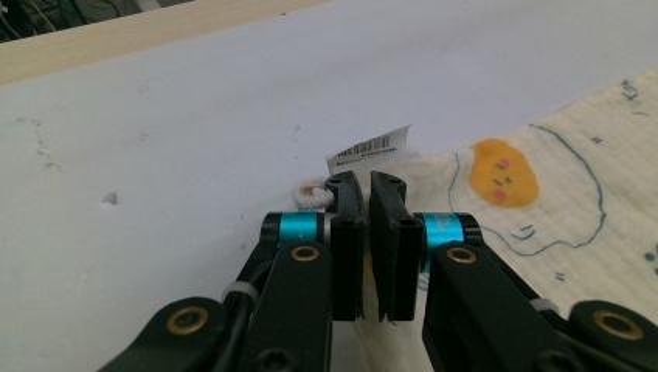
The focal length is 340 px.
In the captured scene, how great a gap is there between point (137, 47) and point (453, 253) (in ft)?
0.688

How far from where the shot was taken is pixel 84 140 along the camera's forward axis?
15.3 centimetres

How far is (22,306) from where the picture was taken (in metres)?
0.114

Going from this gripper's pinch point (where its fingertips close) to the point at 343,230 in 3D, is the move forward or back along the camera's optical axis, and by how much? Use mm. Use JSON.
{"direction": "back", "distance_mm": 35}

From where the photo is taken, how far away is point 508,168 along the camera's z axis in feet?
0.507

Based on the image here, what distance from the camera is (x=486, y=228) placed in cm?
13.7

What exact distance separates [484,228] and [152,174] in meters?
0.141

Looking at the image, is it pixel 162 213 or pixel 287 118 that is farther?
pixel 287 118

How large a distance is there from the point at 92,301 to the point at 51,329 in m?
0.013

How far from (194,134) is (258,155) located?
33 millimetres

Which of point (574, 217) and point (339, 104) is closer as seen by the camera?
point (574, 217)

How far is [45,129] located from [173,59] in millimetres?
70

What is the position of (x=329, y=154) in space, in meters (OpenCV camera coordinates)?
(0.000, -0.015, 0.154)

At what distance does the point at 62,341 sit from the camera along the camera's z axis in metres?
0.108

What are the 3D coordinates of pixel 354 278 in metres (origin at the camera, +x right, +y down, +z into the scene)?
(0.006, 0.022, 0.080)

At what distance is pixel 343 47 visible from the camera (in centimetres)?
19.7

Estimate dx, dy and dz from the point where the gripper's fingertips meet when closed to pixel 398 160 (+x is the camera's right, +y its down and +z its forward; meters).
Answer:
(0.021, -0.019, 0.035)

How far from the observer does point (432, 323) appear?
0.074 m

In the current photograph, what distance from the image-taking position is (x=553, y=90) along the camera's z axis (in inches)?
7.29

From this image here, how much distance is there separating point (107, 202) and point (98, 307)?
4.3 centimetres

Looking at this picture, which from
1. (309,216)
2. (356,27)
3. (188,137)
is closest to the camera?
(309,216)

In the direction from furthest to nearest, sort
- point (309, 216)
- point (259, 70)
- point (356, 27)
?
point (356, 27), point (259, 70), point (309, 216)

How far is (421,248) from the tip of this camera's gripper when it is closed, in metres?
0.037

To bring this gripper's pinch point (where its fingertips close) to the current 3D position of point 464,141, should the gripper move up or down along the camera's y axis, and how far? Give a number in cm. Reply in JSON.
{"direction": "up", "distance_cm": 2.9}

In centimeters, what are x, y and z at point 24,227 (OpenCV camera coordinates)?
(-11.8, 1.6, 12.9)

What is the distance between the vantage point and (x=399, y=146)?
0.151 meters

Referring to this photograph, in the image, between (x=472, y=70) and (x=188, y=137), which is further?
(x=472, y=70)
